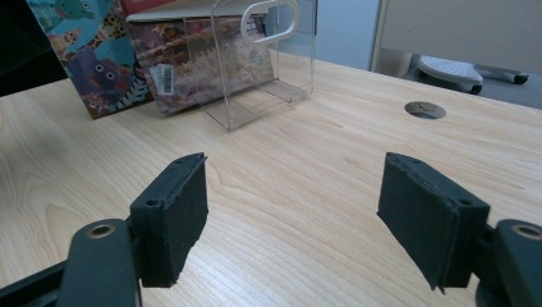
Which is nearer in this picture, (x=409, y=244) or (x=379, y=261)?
(x=409, y=244)

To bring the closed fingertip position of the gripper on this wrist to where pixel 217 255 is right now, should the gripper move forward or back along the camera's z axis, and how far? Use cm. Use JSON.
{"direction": "forward", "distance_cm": 9.3}

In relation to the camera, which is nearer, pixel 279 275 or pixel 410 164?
pixel 410 164

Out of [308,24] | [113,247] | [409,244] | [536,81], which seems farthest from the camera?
[536,81]

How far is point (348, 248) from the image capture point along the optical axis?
0.204 metres

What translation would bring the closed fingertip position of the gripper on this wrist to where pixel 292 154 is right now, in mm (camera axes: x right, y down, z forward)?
(15, -6, 187)

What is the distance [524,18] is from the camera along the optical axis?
1.033 m

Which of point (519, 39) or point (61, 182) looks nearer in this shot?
point (61, 182)

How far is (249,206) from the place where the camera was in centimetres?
24.2

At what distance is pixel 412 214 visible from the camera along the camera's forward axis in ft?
0.266

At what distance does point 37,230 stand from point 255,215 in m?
0.183

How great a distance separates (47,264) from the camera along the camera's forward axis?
0.206 metres

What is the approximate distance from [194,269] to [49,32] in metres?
0.352

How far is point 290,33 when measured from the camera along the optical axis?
1.065 feet

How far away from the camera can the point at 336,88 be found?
427mm

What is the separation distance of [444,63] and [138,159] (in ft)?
6.634

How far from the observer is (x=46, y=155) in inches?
12.60

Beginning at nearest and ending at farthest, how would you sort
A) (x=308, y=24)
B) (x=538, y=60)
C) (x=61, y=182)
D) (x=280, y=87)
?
(x=61, y=182) < (x=308, y=24) < (x=280, y=87) < (x=538, y=60)

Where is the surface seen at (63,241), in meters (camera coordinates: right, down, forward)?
(-0.166, 0.070, 0.221)

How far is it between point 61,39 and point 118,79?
76 mm

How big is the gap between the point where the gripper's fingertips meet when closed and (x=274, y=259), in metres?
0.112

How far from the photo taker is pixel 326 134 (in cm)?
32.5

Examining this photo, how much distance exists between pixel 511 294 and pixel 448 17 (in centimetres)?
148.1

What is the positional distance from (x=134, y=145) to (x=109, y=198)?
0.291 feet

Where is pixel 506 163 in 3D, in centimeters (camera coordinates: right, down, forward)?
(23.2, 1.0, 27.0)

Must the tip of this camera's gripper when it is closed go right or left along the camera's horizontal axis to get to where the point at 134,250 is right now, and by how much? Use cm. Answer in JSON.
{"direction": "left", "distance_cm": 4.0}

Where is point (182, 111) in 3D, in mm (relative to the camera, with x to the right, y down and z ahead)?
(-123, -58, 389)
